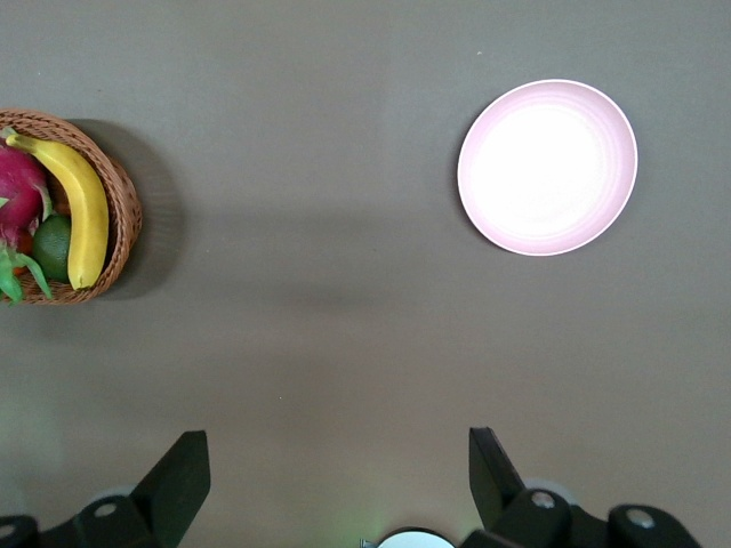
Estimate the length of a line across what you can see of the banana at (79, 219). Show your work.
Real size ≈ 16.4 cm
Edge pixels: (43, 140), (102, 268)
Apparent size = √((102 − 43)² + (268 − 140)²) = 141 px
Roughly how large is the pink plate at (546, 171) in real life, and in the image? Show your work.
Real size ≈ 19.7 cm
Edge pixels: (458, 167), (636, 167)
Apparent size = 636 − 458 = 178 px
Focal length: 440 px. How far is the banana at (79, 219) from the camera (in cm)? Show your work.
Distance = focal length × real size / apparent size = 440 × 16.4 / 141 = 51.2 cm
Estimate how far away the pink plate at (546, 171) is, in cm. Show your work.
Distance = focal length × real size / apparent size = 440 × 19.7 / 178 = 48.7 cm
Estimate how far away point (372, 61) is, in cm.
51.8
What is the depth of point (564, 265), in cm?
54.7
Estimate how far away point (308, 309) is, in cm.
61.0
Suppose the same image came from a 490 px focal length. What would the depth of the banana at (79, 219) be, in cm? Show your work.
Distance = focal length × real size / apparent size = 490 × 16.4 / 141 = 57.0 cm
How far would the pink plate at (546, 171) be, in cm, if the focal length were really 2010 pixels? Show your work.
Distance = focal length × real size / apparent size = 2010 × 19.7 / 178 = 222.5 cm
